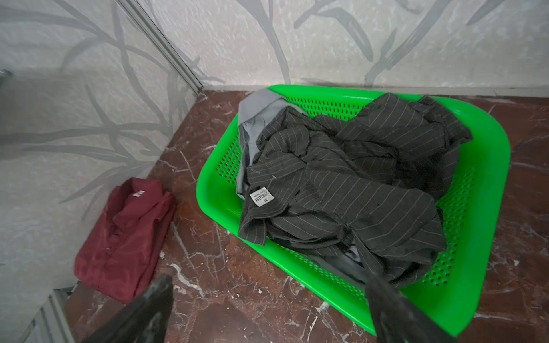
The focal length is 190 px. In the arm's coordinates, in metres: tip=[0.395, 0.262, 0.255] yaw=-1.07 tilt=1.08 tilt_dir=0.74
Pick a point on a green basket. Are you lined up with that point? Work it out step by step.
Green basket: at (490, 208)
Where the gripper would land if lowered straight down: (323, 293)
Offset right in the image ≈ 0.169 m
Offset up in the image ≈ 0.061 m
Image right, in the arm's axes = (cos(yaw), sin(yaw)) = (cos(-1.07), sin(-1.07)) = (0.480, -0.877)
Image up, in the arm's axes = (-sin(yaw), cos(yaw)) = (0.877, 0.480)
Move = offset right × image right + offset up × image up = 0.169 × (0.480, -0.877) + 0.061 × (0.877, 0.480) = (0.135, -0.119) m
Goal = tip + move = (0.395, 0.262) + (0.135, -0.119) = (0.530, 0.143) m
Length of the move = √(0.135² + (-0.119)²) = 0.180 m
Lined up (within 0.02 m)? 0.180 ≥ 0.02, so no
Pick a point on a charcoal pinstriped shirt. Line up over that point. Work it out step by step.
Charcoal pinstriped shirt: at (356, 178)
Where the gripper would land if lowered straight down: (323, 293)
Offset right in the image ≈ 0.064 m
Offset up in the image ≈ 0.113 m
Image right, in the arm's axes = (cos(yaw), sin(yaw)) = (cos(-1.07), sin(-1.07)) = (0.480, -0.877)
Image up, in the arm's axes = (-sin(yaw), cos(yaw)) = (0.877, 0.480)
Move = offset right × image right + offset up × image up = 0.064 × (0.480, -0.877) + 0.113 × (0.877, 0.480) = (0.130, -0.002) m
Goal = tip + move = (0.395, 0.262) + (0.130, -0.002) = (0.525, 0.260) m
Length of the move = √(0.130² + (-0.002)²) = 0.130 m
Already lined up (within 0.02 m)? 0.130 ≥ 0.02, so no
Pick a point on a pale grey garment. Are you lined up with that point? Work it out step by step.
Pale grey garment: at (255, 110)
Where the gripper would land if lowered straight down: (323, 293)
Offset right in the image ≈ -0.075 m
Offset up in the image ≈ 0.282 m
Image right, in the arm's axes = (cos(yaw), sin(yaw)) = (cos(-1.07), sin(-1.07)) = (0.480, -0.877)
Image up, in the arm's axes = (-sin(yaw), cos(yaw)) = (0.877, 0.480)
Move = offset right × image right + offset up × image up = -0.075 × (0.480, -0.877) + 0.282 × (0.877, 0.480) = (0.211, 0.201) m
Goal = tip + move = (0.395, 0.262) + (0.211, 0.201) = (0.606, 0.463) m
Length of the move = √(0.211² + 0.201²) = 0.291 m
Lined up (within 0.02 m)? 0.291 ≥ 0.02, so no
